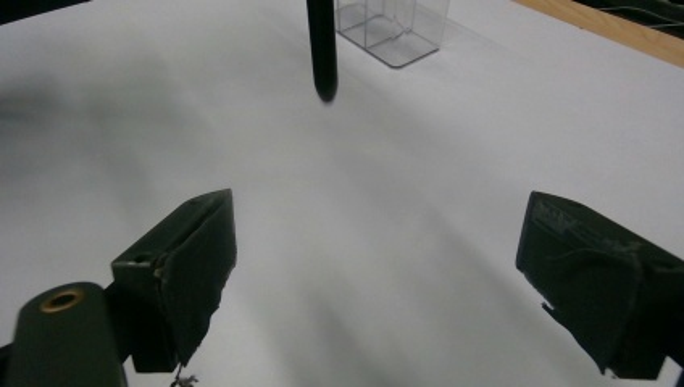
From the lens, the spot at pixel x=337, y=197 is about twenty-two centimetres away.
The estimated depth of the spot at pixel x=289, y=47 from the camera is thirty-four centimetres.
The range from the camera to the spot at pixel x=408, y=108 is twenty-eight centimetres.
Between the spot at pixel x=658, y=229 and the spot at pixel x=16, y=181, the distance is forty-one centimetres.
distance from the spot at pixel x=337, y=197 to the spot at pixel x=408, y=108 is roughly ten centimetres
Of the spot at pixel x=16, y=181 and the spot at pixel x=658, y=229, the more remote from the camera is the spot at pixel x=16, y=181.
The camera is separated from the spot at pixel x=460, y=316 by eighteen centimetres.
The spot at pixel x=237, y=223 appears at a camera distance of twenty-two centimetres.
